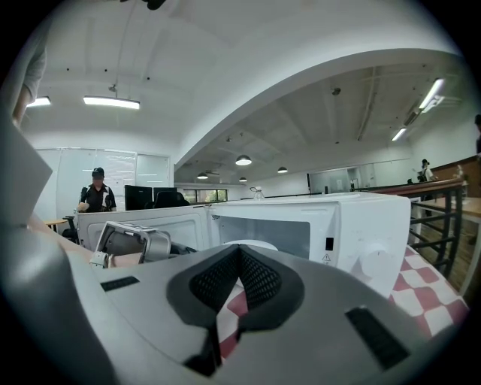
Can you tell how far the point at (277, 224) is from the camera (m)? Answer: 0.475 metres
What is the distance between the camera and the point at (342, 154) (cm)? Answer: 373.6 centimetres
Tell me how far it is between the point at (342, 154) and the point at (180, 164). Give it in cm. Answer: 620.4 centimetres
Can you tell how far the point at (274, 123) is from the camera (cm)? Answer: 333.4 centimetres
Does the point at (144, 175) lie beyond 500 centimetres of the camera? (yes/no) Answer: No
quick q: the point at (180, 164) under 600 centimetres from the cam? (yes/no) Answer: Yes
